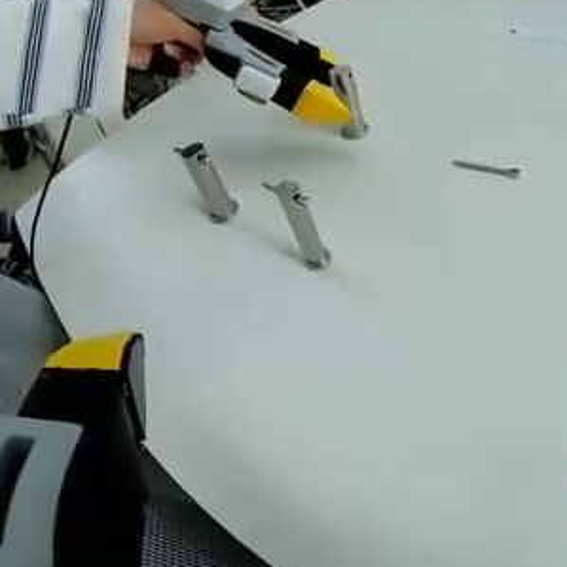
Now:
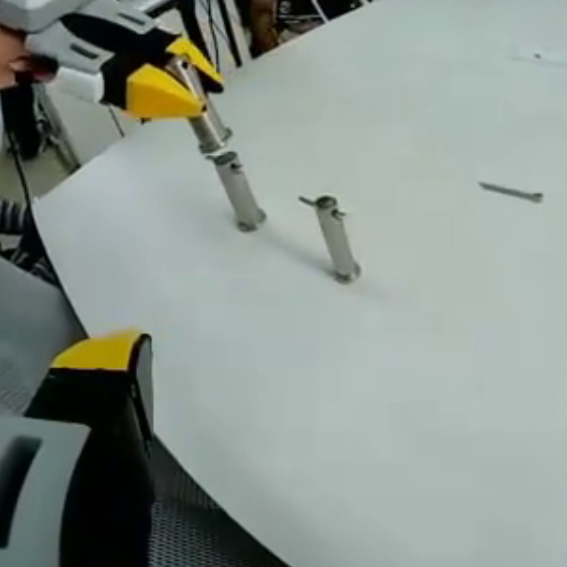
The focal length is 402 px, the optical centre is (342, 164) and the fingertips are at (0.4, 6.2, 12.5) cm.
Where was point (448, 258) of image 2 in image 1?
[421, 241]
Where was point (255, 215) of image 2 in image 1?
[226, 206]
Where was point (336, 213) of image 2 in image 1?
[298, 198]
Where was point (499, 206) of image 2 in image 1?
[475, 185]
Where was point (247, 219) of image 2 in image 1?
[218, 210]
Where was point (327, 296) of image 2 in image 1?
[299, 285]
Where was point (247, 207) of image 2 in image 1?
[218, 198]
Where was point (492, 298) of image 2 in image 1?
[467, 282]
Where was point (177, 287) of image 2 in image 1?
[154, 282]
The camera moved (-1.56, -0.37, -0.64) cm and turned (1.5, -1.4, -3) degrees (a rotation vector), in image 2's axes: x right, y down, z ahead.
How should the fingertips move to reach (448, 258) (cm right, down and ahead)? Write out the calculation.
Same point in image 1: (421, 241)
Lens distortion: too large to triangulate
Estimated depth ≈ 25.4 cm
Right of the camera ≈ 7.0 cm
Down from the camera ≈ 6.2 cm
Offset = (right, down, depth) − fingertips = (7.0, 6.2, 25.4) − (0.4, 6.2, 12.5) = (6.6, 0.0, 12.9) cm
If I closed now, would that point be between the fingertips? no
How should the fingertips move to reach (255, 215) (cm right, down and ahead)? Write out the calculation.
Same point in image 1: (226, 206)
Lens distortion: too large to triangulate
Estimated depth ≈ 31.6 cm
Right of the camera ≈ -7.1 cm
Down from the camera ≈ 4.1 cm
Offset = (right, down, depth) − fingertips = (-7.1, 4.1, 31.6) − (0.4, 6.2, 12.5) = (-7.5, -2.1, 19.1) cm
If I closed now, would that point be between the fingertips? no
